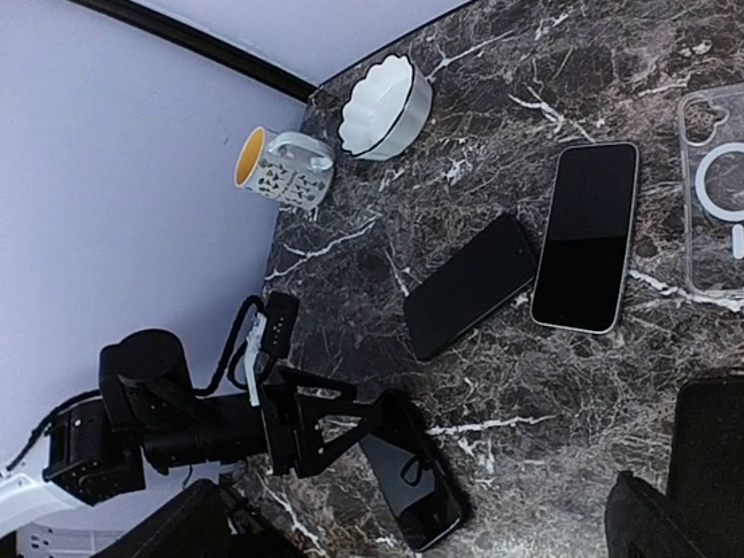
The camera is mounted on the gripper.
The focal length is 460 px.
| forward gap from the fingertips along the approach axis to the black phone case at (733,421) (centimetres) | 10.1 |
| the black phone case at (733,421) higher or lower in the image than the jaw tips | higher |
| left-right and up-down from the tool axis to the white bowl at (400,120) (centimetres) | 2.0 to the left, 3.7 up |
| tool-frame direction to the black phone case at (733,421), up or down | down |
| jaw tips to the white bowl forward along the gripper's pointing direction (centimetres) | 43.8 |
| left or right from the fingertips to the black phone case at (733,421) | right |
